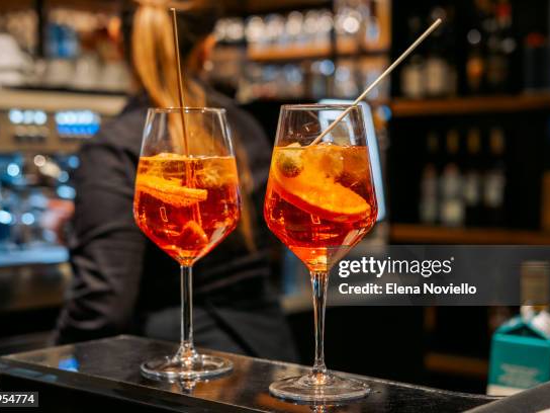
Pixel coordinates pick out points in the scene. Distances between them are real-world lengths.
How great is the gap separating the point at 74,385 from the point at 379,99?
4158 mm

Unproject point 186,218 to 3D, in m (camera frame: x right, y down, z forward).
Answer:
(-0.10, 0.01, 1.04)

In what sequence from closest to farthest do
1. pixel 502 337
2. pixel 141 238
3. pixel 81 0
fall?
pixel 502 337 → pixel 141 238 → pixel 81 0

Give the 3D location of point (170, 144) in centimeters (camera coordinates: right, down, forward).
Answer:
(-12, -7, 109)

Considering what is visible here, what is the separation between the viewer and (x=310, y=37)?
5829 millimetres

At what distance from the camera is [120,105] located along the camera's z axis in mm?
3798

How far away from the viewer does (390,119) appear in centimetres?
482

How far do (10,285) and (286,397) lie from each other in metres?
2.41

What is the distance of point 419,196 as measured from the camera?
4.77m

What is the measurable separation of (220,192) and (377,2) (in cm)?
476

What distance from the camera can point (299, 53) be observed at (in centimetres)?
583

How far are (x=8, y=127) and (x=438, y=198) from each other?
6.96 ft

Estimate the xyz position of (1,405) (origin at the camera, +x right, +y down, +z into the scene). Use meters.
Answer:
(-0.32, 0.23, 1.08)

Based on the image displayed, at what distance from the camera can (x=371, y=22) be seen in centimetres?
549

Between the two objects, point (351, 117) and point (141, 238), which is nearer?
point (351, 117)

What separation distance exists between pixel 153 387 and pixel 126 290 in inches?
30.2

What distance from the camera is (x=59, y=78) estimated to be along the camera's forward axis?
3.80 meters

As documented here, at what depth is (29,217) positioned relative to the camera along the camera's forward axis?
3.46 m

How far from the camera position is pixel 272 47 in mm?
5961

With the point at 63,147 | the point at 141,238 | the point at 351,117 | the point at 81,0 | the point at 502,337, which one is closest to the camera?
the point at 351,117

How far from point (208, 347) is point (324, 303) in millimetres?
920

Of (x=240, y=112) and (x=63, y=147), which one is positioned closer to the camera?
(x=240, y=112)

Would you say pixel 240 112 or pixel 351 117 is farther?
pixel 240 112
